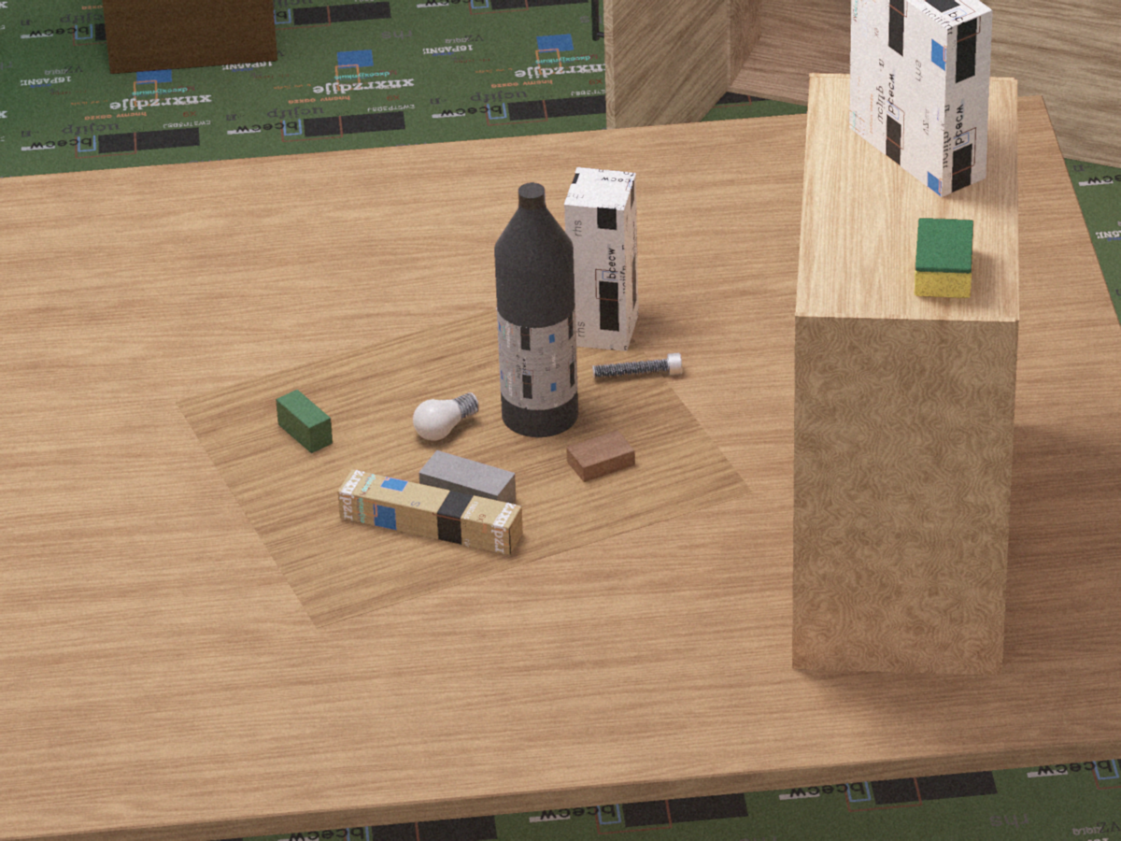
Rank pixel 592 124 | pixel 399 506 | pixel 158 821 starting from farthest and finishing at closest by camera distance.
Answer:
pixel 592 124
pixel 399 506
pixel 158 821

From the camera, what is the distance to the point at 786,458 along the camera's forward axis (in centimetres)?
482.5

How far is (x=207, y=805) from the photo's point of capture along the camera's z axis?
173.41 inches

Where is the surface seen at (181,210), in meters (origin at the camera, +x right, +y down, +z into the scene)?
(-0.461, -0.255, 5.234)

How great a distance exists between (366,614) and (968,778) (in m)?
1.093

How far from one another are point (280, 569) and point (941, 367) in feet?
2.716

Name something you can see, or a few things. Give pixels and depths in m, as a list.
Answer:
- box (431,512): 4.707 m

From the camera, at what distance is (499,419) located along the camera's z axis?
4.894 metres

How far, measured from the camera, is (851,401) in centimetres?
431.8

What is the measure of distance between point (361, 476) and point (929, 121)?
0.795 meters

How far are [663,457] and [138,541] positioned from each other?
59.5cm

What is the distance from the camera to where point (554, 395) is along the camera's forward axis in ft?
15.856

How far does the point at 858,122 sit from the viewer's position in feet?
14.740

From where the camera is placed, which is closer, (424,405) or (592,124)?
(424,405)

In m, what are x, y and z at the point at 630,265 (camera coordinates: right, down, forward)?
(0.080, -0.178, 4.946)

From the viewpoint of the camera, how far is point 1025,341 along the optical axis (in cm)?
498.2

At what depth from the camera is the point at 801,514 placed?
4414 millimetres

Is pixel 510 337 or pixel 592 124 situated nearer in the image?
pixel 510 337
